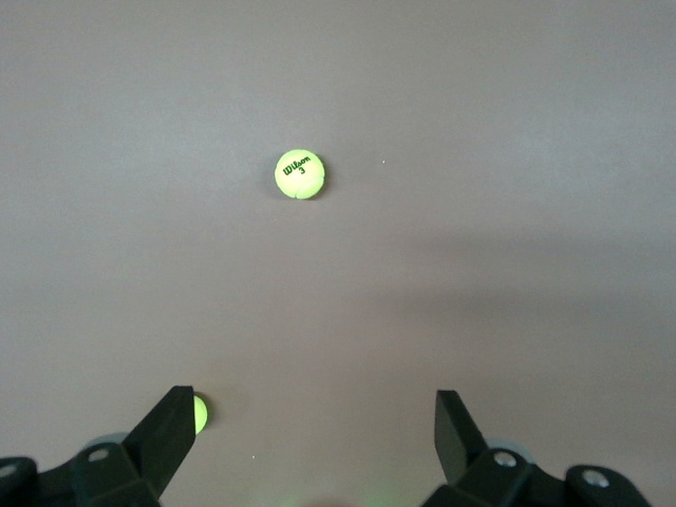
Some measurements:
How far must the end effector travel sideways and vertically to aim directly at the yellow tennis ball at (299, 173) in cm? Positive means left and down.

+4.7, -14.1

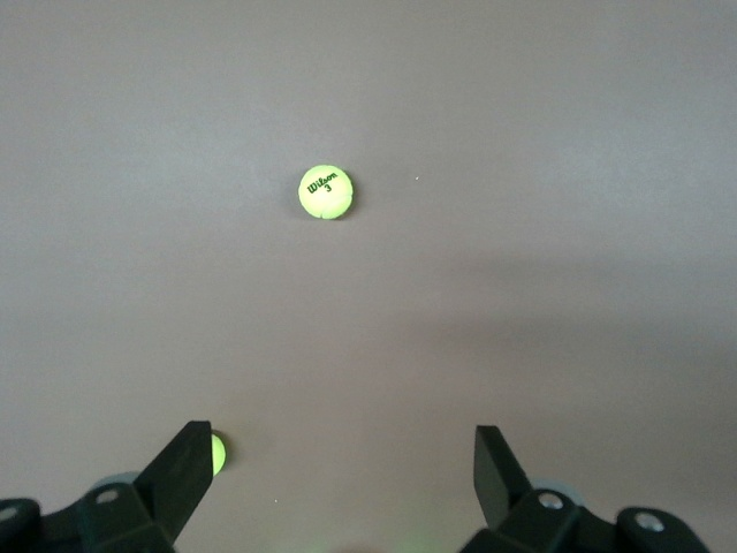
How far must the end effector travel sideways and vertically to aim directly at the yellow tennis ball at (326, 189) in cm? Use signs: + is left and down.

+4.7, -14.1

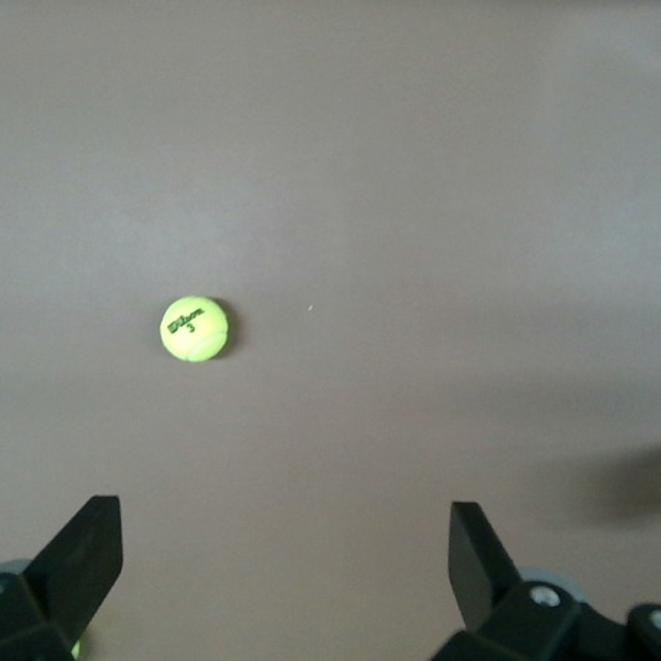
How far must the end effector travel sideways and vertically to aim directly at the yellow tennis ball at (193, 326) in cm? Positive means left and down.

+11.9, -2.2

